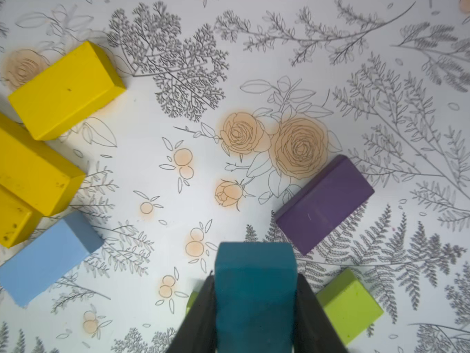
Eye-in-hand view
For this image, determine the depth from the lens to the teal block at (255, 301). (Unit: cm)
8 centimetres
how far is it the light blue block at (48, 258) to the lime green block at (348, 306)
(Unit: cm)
20 centimetres
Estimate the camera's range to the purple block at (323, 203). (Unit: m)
0.15 metres
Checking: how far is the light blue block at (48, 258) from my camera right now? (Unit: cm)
15 centimetres
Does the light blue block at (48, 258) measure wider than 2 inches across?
no
